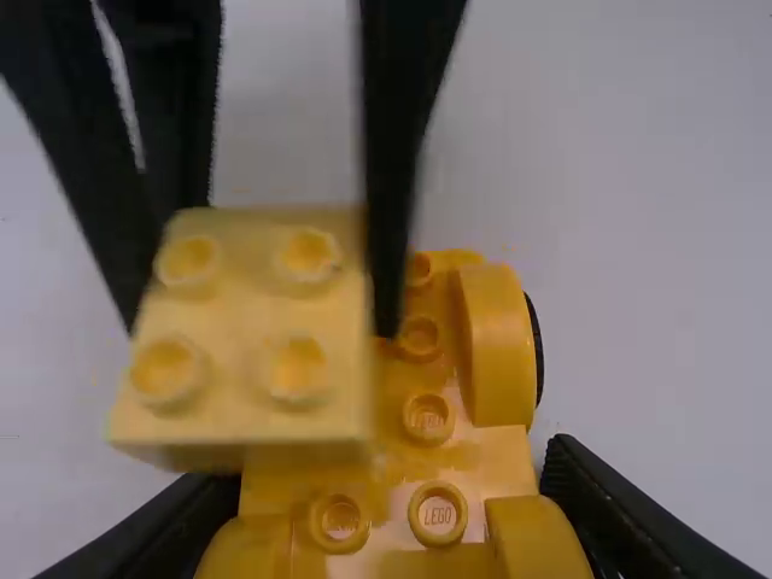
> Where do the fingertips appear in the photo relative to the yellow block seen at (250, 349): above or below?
below
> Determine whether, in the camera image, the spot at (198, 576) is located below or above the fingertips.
below
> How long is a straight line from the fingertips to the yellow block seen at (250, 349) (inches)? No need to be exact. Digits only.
2
